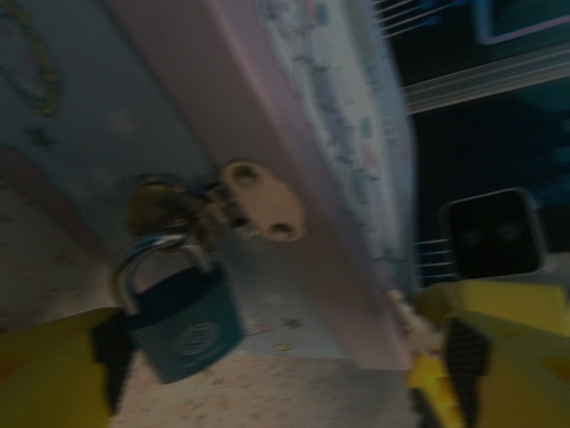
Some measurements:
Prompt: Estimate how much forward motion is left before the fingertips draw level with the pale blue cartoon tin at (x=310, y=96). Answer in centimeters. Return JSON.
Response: {"estimate_cm": 0.6}

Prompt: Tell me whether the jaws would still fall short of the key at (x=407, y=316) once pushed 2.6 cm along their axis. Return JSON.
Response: {"estimate": false}

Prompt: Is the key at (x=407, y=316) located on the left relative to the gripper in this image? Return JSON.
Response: {"estimate": false}

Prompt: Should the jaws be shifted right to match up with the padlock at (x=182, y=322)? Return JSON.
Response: {"estimate": false}

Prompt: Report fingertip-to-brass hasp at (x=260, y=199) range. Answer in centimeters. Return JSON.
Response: {"estimate_cm": 3.8}

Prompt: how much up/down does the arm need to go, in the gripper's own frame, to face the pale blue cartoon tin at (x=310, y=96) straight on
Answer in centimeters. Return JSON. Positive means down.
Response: {"down_cm": -5.4}

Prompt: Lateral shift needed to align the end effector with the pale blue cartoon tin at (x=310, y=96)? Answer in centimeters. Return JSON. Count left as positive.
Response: {"left_cm": -0.4}

